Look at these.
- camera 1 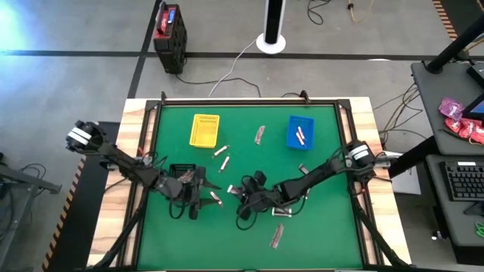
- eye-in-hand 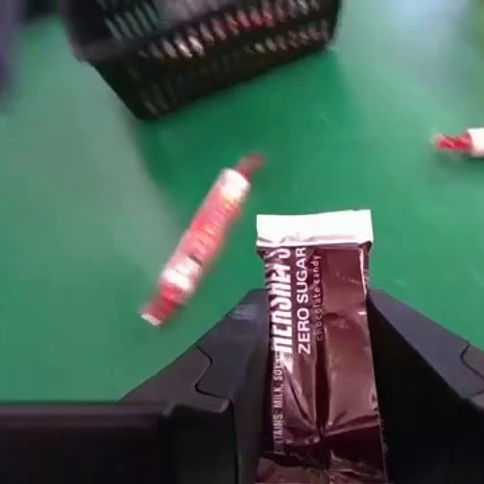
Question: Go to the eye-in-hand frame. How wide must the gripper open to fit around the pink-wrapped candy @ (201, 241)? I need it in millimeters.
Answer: 18 mm

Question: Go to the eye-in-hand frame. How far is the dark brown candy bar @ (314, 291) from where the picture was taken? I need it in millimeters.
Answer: 104 mm

